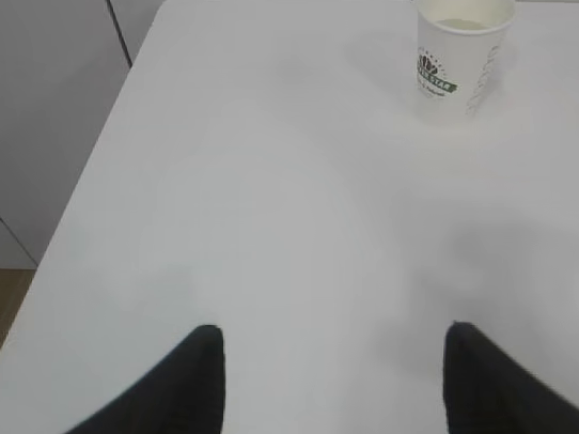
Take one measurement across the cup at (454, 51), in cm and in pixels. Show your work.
Actual span ≈ 6.9 cm
Edges: (417, 51), (497, 51)
Span in pixels = 497 - 417 = 80 px
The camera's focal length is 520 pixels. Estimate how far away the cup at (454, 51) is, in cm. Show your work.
Depth = focal length * actual span / span in pixels = 520 * 6.9 / 80 = 44.9 cm
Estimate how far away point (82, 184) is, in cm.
48.4
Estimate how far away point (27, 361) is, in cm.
37.5
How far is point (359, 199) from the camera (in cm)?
46.5
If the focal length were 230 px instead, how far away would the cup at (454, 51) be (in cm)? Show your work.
Depth = focal length * actual span / span in pixels = 230 * 6.9 / 80 = 19.8 cm
